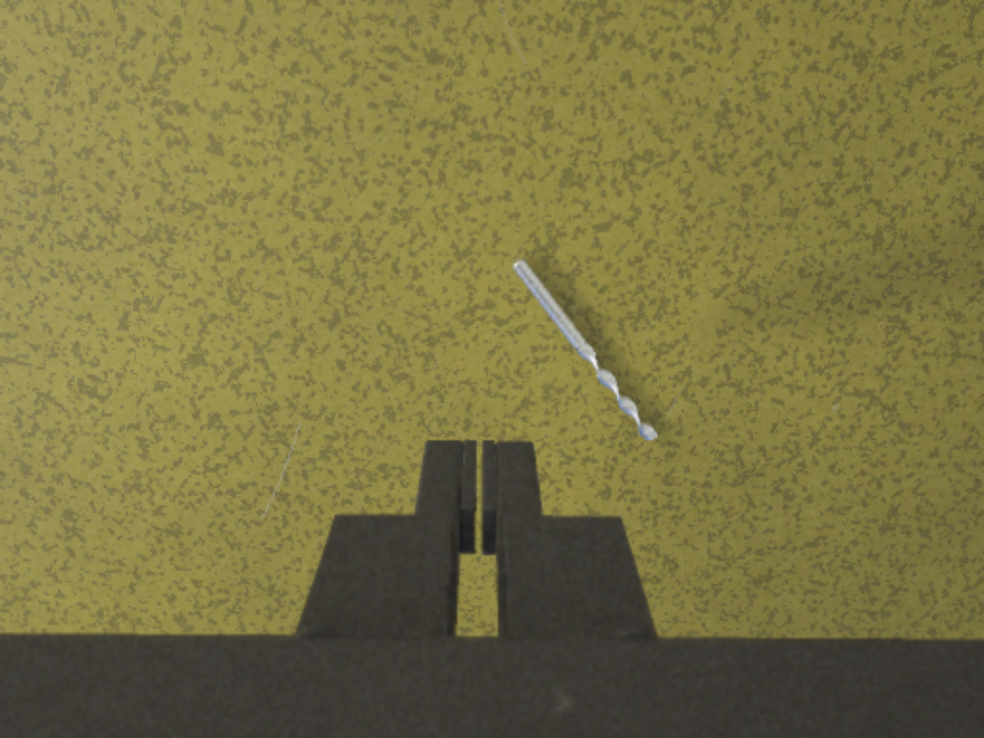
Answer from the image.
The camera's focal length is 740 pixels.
[request] hand lined up w/ the drill bit at pixel column 579, row 343 to within 0.6 inches? Reply YES or NO.
[reply] NO.
[request] Side of the spot at pixel column 97, row 24 with respect to the end effector: left or right?
[reply] The lateral correction needed for the spot at pixel column 97, row 24 is to the left.
[request] vertical offset of the spot at pixel column 817, row 602 from the tool axis in the end effector's frame in inches?
[reply] For the arm to point straight at the spot at pixel column 817, row 602, its up/down shift in the gripper's own frame is 2.4 inches down.
[request] If I want the fingers aimed exactly at the spot at pixel column 496, row 91, how do I shift them without going forward in inches?
[reply] The end effector points straight at the spot at pixel column 496, row 91 after shifting 0.2 inches to the right and 2.6 inches up.
[request] how far left or right do the fingers have to go to be in line with the spot at pixel column 817, row 602
In inches, please.
[reply] Laterally, the spot at pixel column 817, row 602 lies away from the gripper tips by 3.6 inches to the right.
[request] Is the gripper going to be short of the drill bit at pixel column 579, row 343 even after moving 0.7 inches in the direction it points? Reply YES or NO.
[reply] YES.
[request] Measured only along the gripper's pointing direction, how far away from the fingertips is the spot at pixel column 496, row 91 in inches?
[reply] The gripper's remaining advance to be level with the spot at pixel column 496, row 91 is 1.4 inches.
[request] Say whether I should move up or down, in my camera's view, to point at the spot at pixel column 97, row 24.
[reply] In the wrist camera image, pointing straight at the spot at pixel column 97, row 24 requires the gripper to move up.
